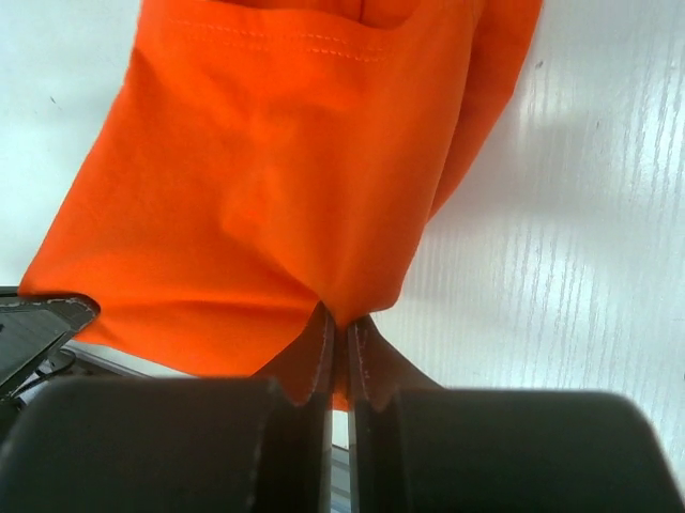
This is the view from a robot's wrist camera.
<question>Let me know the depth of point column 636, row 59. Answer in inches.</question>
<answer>7.1</answer>
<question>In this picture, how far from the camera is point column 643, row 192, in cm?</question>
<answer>19.3</answer>
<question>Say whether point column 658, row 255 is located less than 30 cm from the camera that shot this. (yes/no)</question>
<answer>yes</answer>
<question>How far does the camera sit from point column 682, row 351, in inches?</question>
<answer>8.1</answer>
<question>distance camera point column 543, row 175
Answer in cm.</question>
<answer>20.9</answer>
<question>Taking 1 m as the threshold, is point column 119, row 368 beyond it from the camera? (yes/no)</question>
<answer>no</answer>
